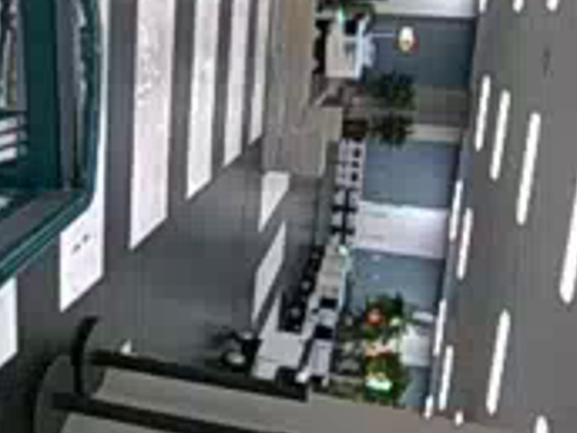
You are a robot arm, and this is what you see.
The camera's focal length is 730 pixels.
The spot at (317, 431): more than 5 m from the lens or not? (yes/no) no
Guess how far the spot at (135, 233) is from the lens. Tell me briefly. The camera is separated from the spot at (135, 233) by 3.34 m.
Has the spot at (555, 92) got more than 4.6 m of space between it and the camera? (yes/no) yes
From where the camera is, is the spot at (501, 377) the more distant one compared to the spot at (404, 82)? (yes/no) no
